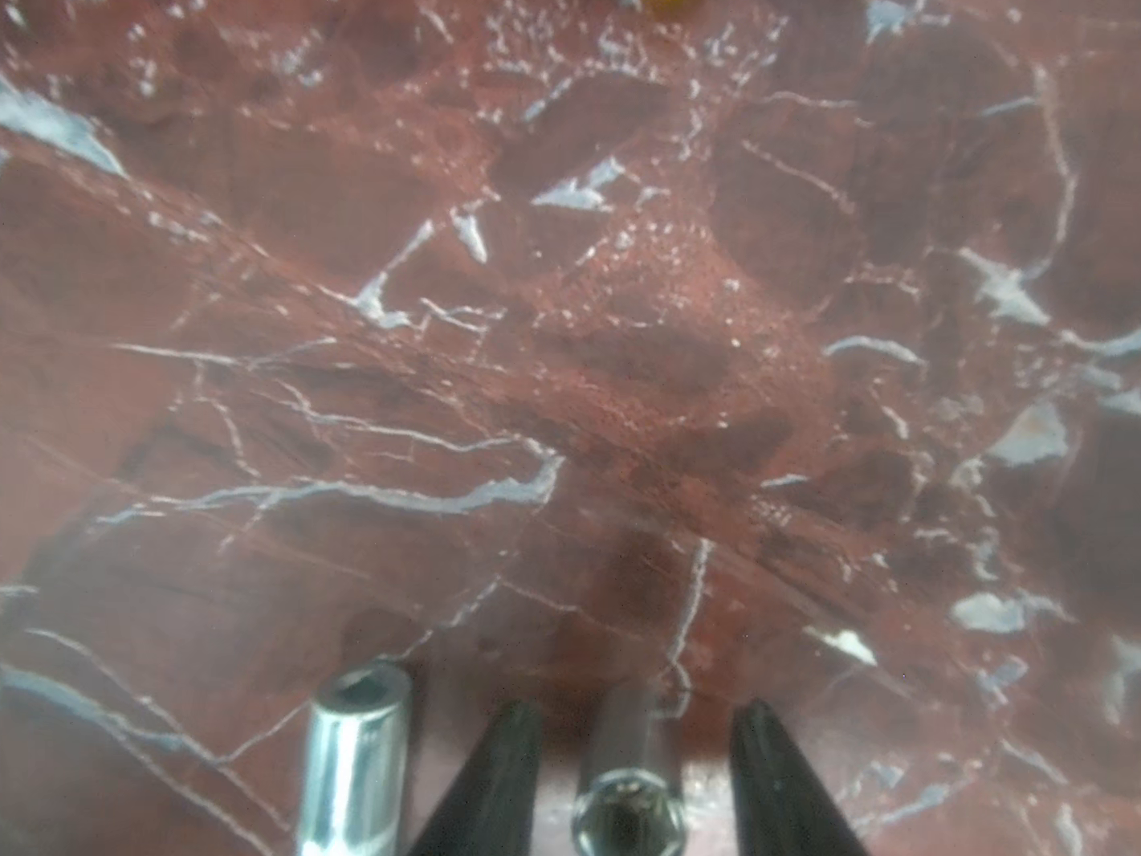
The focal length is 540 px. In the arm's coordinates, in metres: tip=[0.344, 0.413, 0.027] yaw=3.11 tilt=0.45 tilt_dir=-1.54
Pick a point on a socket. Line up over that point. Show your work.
Socket: pixel (630, 817)
Going straight down, the gripper lands at: (634, 728)
Offset right in the image: about -0.001 m
Offset up in the image: about -0.006 m
Image right, in the arm's axes = (cos(yaw), sin(yaw)) = (cos(3.11), sin(3.11)) = (-1.000, 0.032)
Image up, in the arm's axes = (-sin(yaw), cos(yaw)) = (-0.032, -1.000)
Move = offset right * image right + offset up * image up = -0.001 * (-1.000, 0.032) + (-0.006) * (-0.032, -1.000) = (0.001, 0.006) m
Goal = tip + move = (0.344, 0.413) + (0.001, 0.006) = (0.345, 0.419) m
Distance to move = sqrt(0.001^2 + 0.006^2) = 0.006 m
Lined up before the move (within 0.02 m)? 0.006 < 0.02, so yes
